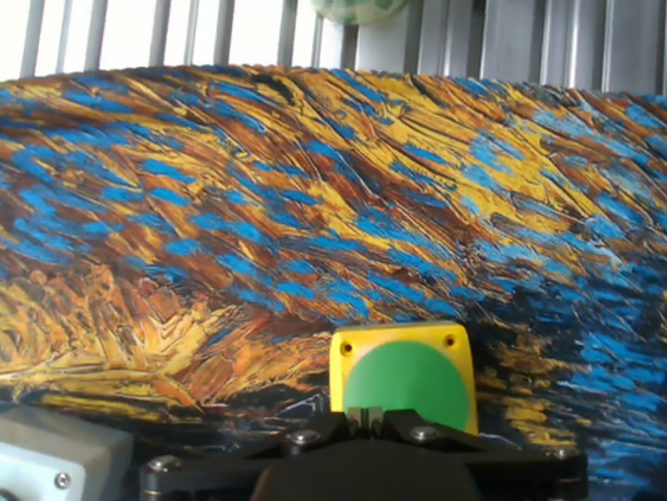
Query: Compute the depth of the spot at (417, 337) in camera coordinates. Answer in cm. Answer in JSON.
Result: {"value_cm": 31.4}
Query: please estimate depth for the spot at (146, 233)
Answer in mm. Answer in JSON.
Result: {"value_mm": 395}
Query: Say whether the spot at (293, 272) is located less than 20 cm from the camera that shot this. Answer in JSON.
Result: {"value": false}
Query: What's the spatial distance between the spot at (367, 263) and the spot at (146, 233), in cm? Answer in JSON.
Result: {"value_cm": 13.7}
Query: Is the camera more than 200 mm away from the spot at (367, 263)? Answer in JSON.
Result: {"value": true}
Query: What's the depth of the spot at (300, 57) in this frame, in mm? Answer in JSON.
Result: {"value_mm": 400}
